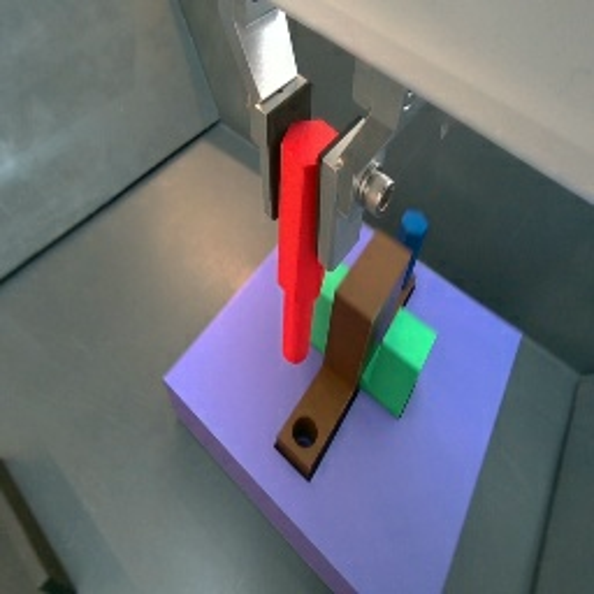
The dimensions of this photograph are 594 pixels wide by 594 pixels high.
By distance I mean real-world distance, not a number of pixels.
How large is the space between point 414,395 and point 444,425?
0.093 ft

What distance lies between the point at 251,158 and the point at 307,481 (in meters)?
0.37

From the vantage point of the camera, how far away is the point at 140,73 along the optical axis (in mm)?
502

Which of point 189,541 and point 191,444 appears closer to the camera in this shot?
point 189,541

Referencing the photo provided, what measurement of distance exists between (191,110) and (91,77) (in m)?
0.13

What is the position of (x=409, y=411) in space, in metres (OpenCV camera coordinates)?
(0.097, 0.070, 0.294)

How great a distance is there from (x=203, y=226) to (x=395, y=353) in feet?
0.96

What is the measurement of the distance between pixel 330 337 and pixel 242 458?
94 mm

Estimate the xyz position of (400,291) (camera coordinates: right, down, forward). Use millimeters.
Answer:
(85, -3, 279)

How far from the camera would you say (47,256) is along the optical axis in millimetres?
423

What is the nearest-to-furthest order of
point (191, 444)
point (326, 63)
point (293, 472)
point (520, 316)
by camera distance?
point (293, 472), point (191, 444), point (520, 316), point (326, 63)

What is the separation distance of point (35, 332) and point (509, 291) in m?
0.51

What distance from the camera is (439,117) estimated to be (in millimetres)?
389

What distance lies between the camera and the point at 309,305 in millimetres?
180

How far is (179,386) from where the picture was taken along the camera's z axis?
0.29 meters

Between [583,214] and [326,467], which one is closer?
[326,467]

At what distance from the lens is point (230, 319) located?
0.33 metres

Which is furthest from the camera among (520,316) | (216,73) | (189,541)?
(216,73)

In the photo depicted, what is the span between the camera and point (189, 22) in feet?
1.78

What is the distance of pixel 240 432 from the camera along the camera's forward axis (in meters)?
0.28

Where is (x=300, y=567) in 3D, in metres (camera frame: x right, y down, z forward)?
(0.008, 0.161, 0.284)

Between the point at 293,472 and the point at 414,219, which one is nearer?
the point at 293,472

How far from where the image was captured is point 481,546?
29.8cm
